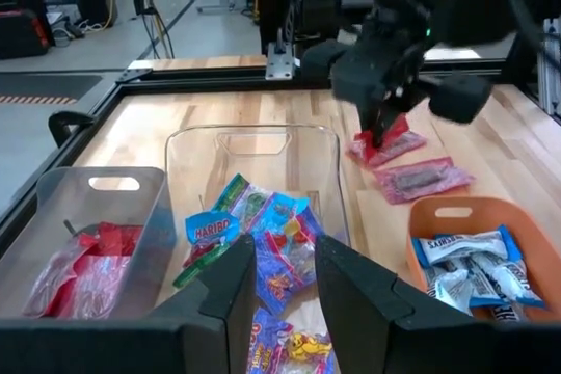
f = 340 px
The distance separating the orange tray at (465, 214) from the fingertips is 11.3 inches.
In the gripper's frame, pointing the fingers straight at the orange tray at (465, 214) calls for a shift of 7.6 inches right and 3.0 inches down.
